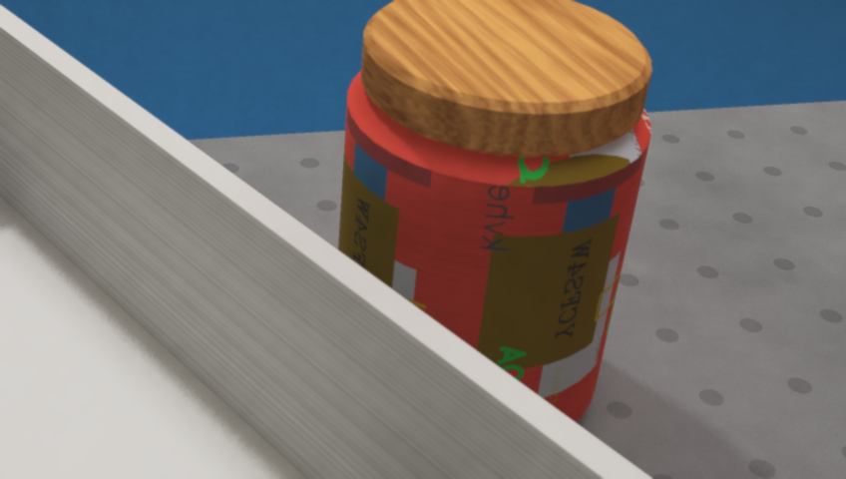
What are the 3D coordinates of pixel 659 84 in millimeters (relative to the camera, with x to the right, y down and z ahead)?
(444, -291, 2253)

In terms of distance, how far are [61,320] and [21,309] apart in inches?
0.55

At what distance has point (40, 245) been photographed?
1.340ft

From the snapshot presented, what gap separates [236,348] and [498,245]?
0.274 ft

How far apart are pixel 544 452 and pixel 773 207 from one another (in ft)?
0.87

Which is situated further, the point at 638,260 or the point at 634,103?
the point at 638,260

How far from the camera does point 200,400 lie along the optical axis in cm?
35.1

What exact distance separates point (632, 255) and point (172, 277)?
0.18 metres

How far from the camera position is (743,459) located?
356mm

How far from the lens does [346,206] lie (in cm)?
32.7

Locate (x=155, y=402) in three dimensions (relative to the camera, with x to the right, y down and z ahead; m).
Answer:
(-0.078, 0.047, 0.349)

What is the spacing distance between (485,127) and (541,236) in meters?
0.03

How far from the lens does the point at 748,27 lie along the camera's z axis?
8.277ft

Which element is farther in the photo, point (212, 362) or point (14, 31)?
point (14, 31)

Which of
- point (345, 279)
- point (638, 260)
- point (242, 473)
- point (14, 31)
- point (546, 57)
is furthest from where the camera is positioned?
point (638, 260)

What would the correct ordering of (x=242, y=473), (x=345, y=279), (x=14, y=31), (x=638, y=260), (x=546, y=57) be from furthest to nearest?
1. (x=638, y=260)
2. (x=14, y=31)
3. (x=242, y=473)
4. (x=546, y=57)
5. (x=345, y=279)

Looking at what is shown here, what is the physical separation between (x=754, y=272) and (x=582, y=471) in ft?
0.72

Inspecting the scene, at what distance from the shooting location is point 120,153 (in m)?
0.35

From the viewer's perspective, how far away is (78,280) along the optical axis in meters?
0.39

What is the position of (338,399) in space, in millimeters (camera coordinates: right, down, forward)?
(-21, 40, 302)

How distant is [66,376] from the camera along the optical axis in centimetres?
35.5

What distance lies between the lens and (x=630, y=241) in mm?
449

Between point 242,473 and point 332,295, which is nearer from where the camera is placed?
point 332,295
